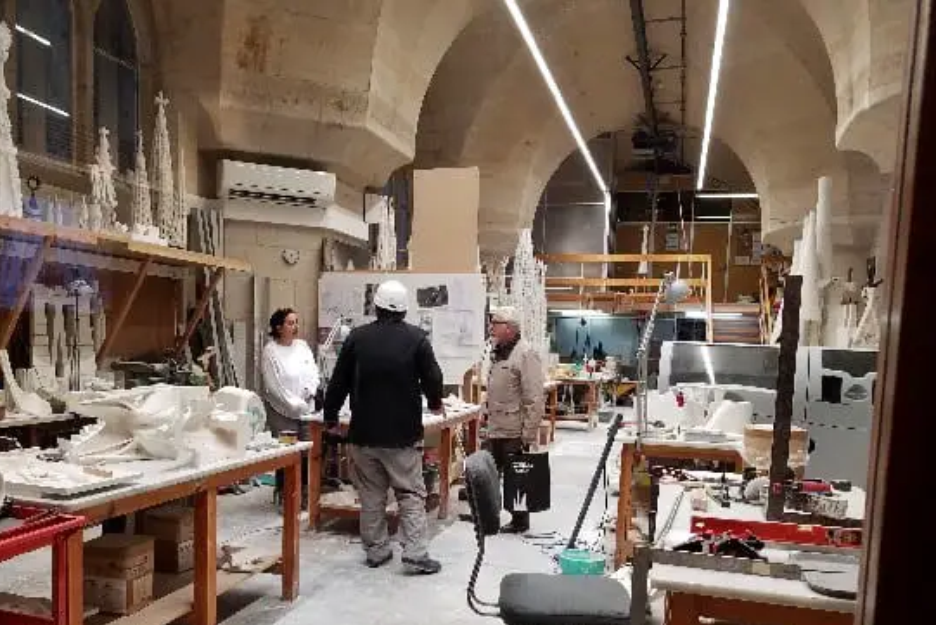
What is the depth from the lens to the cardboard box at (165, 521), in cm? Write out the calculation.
Edges: (137, 524), (193, 524)
Actual span across the view ≈ 26.3 cm
Apparent span = 193 − 137 = 56 px
Focal length ≈ 840 px
Distance = focal length × actual span ÷ apparent span = 840 × 26.3 ÷ 56 = 394.5 cm
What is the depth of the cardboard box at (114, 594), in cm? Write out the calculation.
Edges: (83, 596), (152, 593)
Actual span across the view ≈ 27.8 cm
Apparent span = √((152 − 83)² + (596 − 593)²) = 69 px
Distance = focal length × actual span ÷ apparent span = 840 × 27.8 ÷ 69 = 338.4 cm
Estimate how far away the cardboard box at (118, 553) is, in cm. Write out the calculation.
Edges: (83, 555), (153, 555)
Actual span across the view ≈ 28.4 cm
Apparent span = 153 − 83 = 70 px
Distance = focal length × actual span ÷ apparent span = 840 × 28.4 ÷ 70 = 340.8 cm
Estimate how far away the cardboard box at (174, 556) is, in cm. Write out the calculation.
Edges: (154, 556), (194, 557)
Actual span across the view ≈ 18.7 cm
Apparent span = √((194 − 154)² + (557 − 556)²) = 40 px
Distance = focal length × actual span ÷ apparent span = 840 × 18.7 ÷ 40 = 392.7 cm
